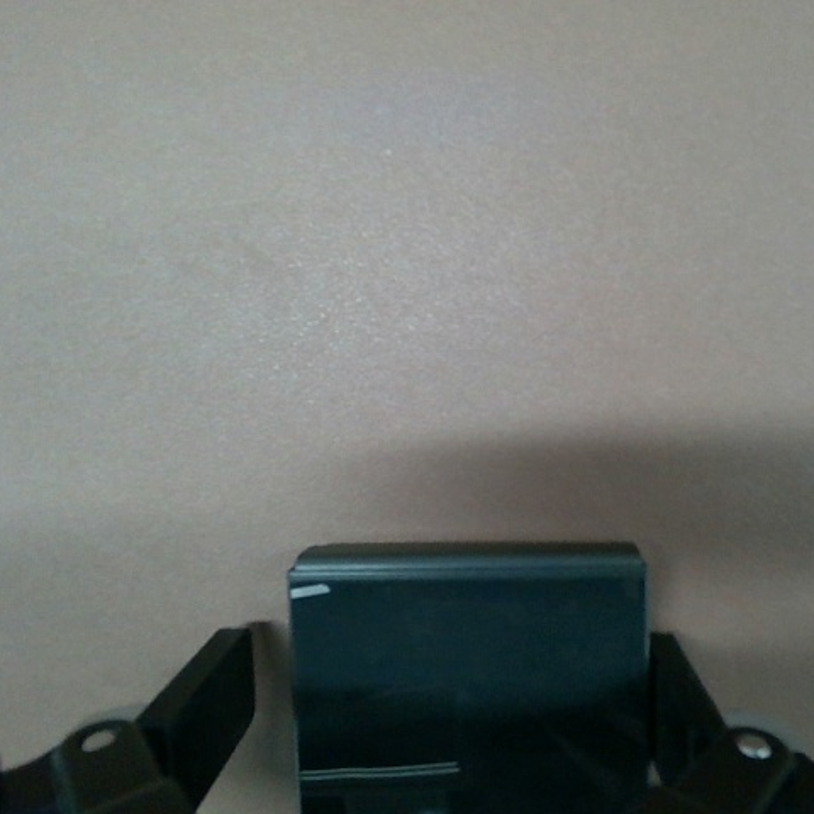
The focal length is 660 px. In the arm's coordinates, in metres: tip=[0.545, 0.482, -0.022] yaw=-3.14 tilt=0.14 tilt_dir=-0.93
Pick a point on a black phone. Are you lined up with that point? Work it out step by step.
Black phone: pixel (465, 628)
Spot straight below the gripper: (451, 648)
Error right in the image ≈ 0.008 m
Error up in the image ≈ 0.017 m
Image right, in the arm's axes = (cos(yaw), sin(yaw)) = (cos(-3.14), sin(-3.14)) = (-1.000, -0.002)
Image up, in the arm's axes = (-sin(yaw), cos(yaw)) = (0.002, -1.000)
Move = error right × image right + error up × image up = 0.008 × (-1.000, -0.002) + 0.017 × (0.002, -1.000) = (-0.008, -0.017) m
Goal = tip + move = (0.545, 0.482) + (-0.008, -0.017) = (0.537, 0.465) m
Distance to move = √((-0.008)² + (-0.017)²) = 0.019 m
Lined up (within 0.02 m)? 0.019 < 0.02, so yes
